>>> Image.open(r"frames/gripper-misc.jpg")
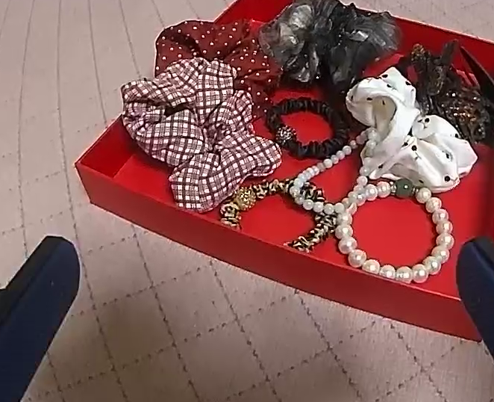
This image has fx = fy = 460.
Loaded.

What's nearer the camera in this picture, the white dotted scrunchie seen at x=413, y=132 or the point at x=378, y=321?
the point at x=378, y=321
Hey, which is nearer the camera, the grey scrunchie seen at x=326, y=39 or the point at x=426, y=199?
the point at x=426, y=199
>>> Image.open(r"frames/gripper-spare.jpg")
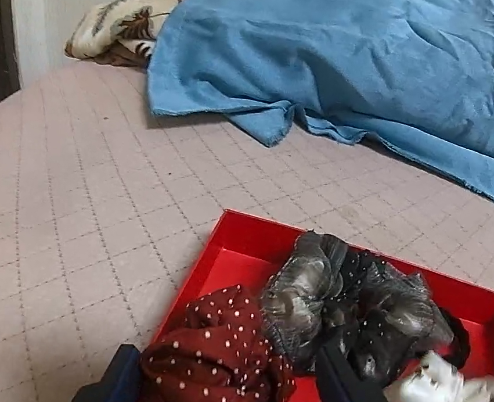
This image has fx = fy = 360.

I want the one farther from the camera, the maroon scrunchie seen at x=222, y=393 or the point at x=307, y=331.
the point at x=307, y=331
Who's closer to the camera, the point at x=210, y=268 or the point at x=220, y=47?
the point at x=210, y=268
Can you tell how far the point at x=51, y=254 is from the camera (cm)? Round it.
23 cm
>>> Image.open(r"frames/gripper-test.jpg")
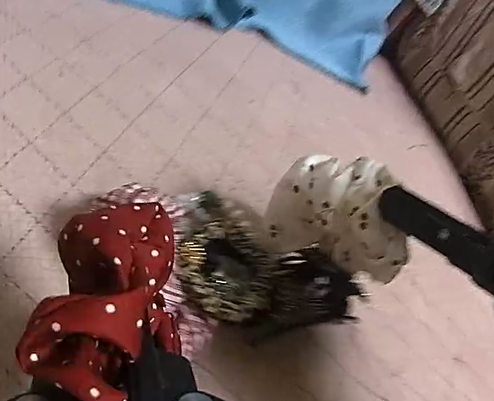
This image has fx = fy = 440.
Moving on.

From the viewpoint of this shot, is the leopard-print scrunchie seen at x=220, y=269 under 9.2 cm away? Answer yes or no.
no
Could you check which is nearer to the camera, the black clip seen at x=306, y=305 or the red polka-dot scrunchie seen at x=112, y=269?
the red polka-dot scrunchie
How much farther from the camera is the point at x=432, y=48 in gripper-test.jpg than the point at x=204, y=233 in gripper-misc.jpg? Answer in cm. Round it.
43 cm
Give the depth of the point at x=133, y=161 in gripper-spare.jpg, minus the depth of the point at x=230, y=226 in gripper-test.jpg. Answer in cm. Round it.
11 cm
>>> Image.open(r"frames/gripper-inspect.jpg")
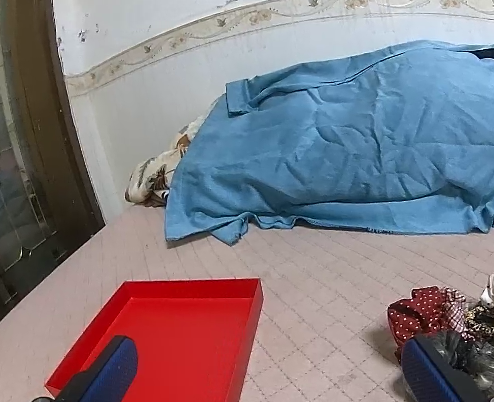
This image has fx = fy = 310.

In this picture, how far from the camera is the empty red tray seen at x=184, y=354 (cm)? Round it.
35 cm
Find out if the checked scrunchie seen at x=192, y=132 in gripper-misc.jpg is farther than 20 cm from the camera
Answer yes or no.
yes
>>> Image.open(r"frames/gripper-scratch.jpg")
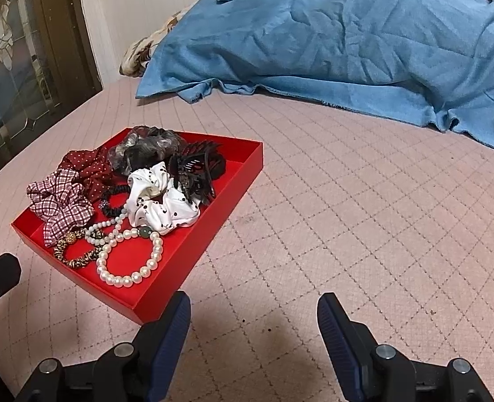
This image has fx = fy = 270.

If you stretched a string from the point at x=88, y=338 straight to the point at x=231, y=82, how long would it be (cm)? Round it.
60 cm
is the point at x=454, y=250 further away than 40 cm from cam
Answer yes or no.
no
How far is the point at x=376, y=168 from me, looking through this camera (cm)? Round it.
33 cm
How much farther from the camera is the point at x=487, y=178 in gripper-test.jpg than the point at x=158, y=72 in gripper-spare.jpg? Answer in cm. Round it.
15 cm
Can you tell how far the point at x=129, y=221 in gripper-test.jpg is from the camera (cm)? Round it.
12 cm
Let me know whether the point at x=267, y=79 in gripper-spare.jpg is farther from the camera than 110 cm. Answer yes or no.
no
